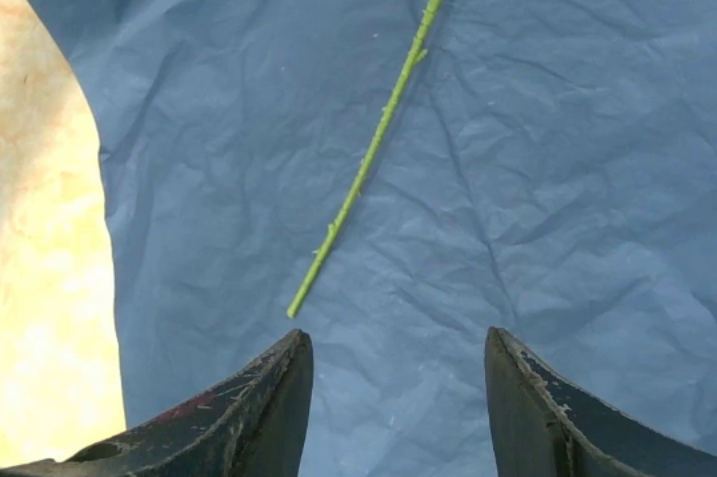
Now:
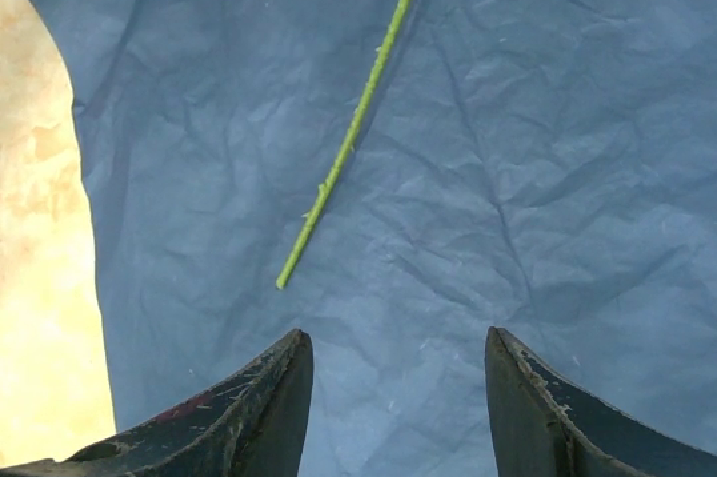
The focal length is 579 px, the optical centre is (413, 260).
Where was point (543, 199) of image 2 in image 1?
[526, 237]
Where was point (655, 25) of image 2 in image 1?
[618, 94]
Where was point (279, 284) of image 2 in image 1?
[289, 313]
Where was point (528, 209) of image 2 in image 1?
[514, 247]
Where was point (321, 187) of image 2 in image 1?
[331, 226]
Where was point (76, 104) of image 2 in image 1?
[102, 152]
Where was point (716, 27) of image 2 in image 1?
[668, 96]
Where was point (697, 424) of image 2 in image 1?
[661, 429]
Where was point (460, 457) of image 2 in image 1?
[455, 466]
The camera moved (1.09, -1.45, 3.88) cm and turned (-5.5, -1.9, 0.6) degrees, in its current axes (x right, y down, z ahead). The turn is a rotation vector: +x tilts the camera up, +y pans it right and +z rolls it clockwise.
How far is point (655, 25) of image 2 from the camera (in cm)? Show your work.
In image 1: (618, 94)
Lens distortion: small
Without the rotation = (618, 94) rotated by (5.5, 1.9, -0.6) degrees = (645, 27)
Parallax in x = 645 - 655 = -10 px
Pixels from centre = 645 - 413 = 232 px
Depth = (focal length * move right - pixels from centre * move ahead) / parallax = (579 * 1.09 - 232 * 3.88) / (-10) = (631.11 - 900.16) / (-10) = -269.05 / (-10) = 26.9 cm
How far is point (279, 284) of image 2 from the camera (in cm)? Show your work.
In image 1: (289, 313)
Lens distortion: small
Without the rotation = (289, 313) rotated by (5.5, 1.9, -0.6) degrees = (310, 258)
Parallax in x = 310 - 279 = 31 px
Pixels from centre = 310 - 413 = -103 px
Depth = (focal length * move right - pixels from centre * move ahead) / parallax = (579 * 1.09 - (-103) * 3.88) / 31 = (631.11 - (-399.64)) / 31 = 1030.75 / 31 = 33.2 cm
